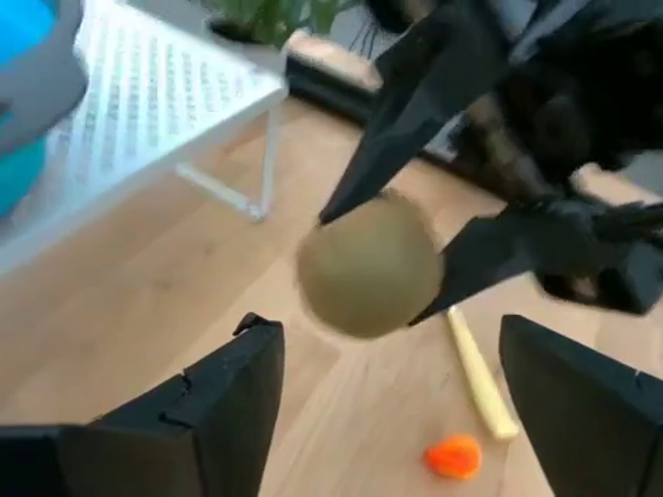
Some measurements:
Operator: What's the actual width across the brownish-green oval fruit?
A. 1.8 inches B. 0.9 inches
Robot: A
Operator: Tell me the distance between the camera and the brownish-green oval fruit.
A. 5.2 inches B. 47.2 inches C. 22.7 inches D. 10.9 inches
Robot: A
